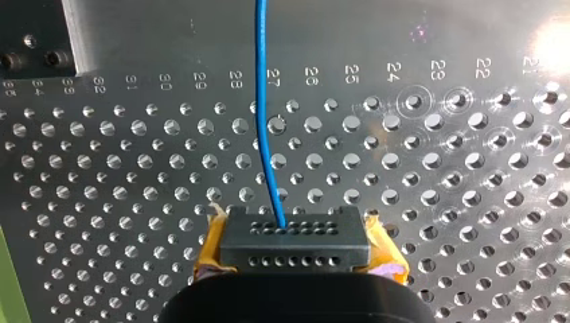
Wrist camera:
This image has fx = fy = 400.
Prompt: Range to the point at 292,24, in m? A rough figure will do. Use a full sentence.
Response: The camera sees the point at 292,24 at a depth of 0.20 m.

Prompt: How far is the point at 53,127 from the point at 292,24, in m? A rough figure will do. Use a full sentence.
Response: The direct distance between the point at 53,127 and the point at 292,24 works out to 0.16 m.

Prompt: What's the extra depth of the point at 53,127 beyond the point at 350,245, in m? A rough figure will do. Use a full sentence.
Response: The point at 53,127 sits deeper in the scene than the point at 350,245, by 0.13 m.

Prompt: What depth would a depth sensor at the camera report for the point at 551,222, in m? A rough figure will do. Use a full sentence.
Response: Looking through the camera, the point at 551,222 is about 0.21 m away.

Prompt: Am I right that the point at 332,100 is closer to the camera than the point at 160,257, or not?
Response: yes

